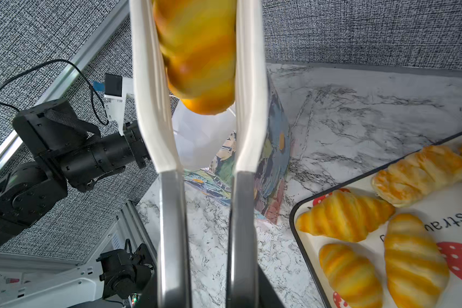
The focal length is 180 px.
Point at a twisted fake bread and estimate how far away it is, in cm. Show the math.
Position in the image: (347, 269)
Edges: (337, 292), (368, 260)
Apparent span = √((368 − 337)² + (292 − 260)²) = 45 px
Actual span ≈ 6.5 cm
Distance from the camera = focal length × actual span ÷ apparent span = 180 × 6.5 ÷ 45 = 26.0 cm
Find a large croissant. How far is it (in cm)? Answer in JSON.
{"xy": [349, 215], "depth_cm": 30.0}
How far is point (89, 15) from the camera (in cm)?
48.6
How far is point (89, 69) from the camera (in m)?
0.530
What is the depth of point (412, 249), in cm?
25.7
